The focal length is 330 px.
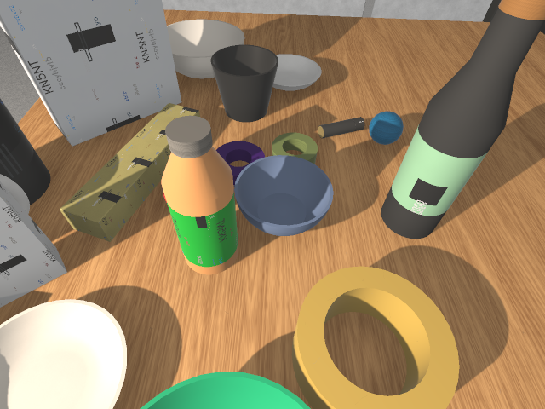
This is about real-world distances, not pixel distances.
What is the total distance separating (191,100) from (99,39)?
0.504 feet

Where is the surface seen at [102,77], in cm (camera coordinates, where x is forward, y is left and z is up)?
(40.5, 21.0, 15.7)

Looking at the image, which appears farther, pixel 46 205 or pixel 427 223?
pixel 46 205

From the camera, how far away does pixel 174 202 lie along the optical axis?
0.794 ft

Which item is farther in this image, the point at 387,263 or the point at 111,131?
the point at 111,131

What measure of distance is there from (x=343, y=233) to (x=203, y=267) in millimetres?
152

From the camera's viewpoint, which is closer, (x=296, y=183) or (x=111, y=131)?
(x=296, y=183)

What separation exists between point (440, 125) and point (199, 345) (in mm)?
266

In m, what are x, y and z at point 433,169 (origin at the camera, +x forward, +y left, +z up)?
(0.285, -0.139, 0.030)

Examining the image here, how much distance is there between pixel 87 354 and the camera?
264 millimetres

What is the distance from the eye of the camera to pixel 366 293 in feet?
0.89

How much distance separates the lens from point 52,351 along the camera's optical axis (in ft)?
0.87

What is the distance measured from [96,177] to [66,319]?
147mm

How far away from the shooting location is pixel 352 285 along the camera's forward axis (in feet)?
0.86

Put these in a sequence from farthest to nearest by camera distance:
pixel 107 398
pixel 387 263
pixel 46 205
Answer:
pixel 46 205, pixel 387 263, pixel 107 398

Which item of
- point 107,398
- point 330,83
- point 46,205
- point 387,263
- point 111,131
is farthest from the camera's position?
point 330,83

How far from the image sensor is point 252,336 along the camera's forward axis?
11.09 inches

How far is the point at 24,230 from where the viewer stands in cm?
25.9

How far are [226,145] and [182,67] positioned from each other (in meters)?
0.18

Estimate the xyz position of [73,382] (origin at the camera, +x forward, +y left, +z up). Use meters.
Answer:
(0.251, 0.152, -0.136)

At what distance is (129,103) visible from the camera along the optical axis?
44.9cm

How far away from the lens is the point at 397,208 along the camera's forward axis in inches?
13.35

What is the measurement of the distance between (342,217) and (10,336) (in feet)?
1.05
